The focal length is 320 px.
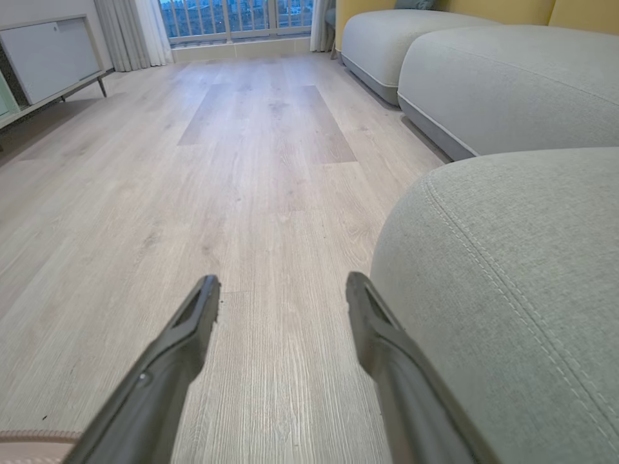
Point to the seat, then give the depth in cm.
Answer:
(545, 289), 22.1 cm

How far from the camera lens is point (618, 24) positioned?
112.3 cm

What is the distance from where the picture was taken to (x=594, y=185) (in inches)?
11.12

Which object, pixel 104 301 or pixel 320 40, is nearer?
pixel 104 301

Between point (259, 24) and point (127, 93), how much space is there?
1849 millimetres

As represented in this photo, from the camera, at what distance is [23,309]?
0.667 meters

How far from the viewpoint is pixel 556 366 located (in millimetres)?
191

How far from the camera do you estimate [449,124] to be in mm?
1102

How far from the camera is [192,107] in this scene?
193.2cm

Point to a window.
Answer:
(236, 16)

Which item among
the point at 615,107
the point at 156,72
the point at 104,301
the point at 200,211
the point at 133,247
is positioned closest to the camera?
the point at 615,107

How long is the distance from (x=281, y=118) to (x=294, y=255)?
3.631 feet

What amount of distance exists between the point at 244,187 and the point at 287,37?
3096 millimetres

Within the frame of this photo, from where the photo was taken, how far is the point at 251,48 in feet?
10.981

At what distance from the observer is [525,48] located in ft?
2.832

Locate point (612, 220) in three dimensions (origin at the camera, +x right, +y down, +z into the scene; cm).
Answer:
(21.6, -0.9, 24.4)

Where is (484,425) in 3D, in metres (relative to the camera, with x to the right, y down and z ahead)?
(0.115, 0.128, 0.220)

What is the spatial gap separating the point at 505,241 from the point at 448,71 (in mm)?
1023

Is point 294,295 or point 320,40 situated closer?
point 294,295
